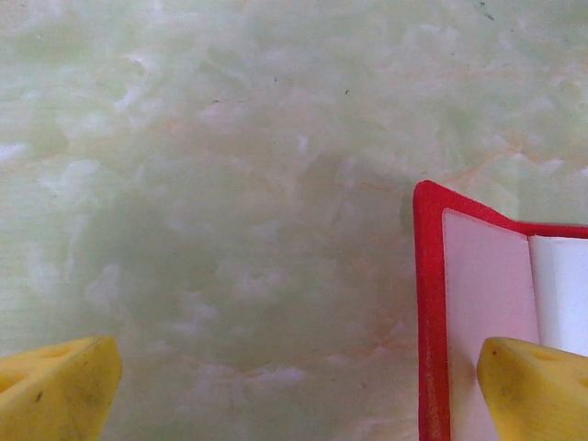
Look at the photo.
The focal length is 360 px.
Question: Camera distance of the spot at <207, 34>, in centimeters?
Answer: ~14.1 cm

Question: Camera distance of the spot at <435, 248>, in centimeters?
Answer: ~9.7 cm

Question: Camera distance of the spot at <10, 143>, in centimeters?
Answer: ~12.4 cm

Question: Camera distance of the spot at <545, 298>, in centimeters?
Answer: ~12.7 cm

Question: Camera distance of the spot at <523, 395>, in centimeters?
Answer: ~7.8 cm

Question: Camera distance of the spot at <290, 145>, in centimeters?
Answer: ~13.5 cm

